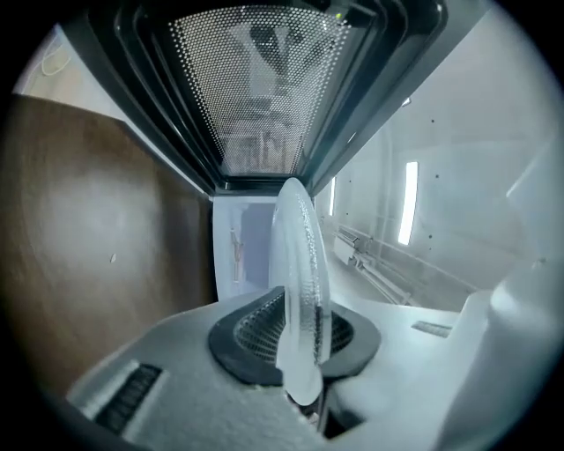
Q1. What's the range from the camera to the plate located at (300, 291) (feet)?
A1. The depth is 0.3 feet.

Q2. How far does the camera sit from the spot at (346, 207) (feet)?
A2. About 13.1 feet.

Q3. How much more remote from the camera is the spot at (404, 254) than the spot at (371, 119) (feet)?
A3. Roughly 6.4 feet.

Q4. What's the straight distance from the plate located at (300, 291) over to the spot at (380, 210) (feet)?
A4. I get 11.2 feet.

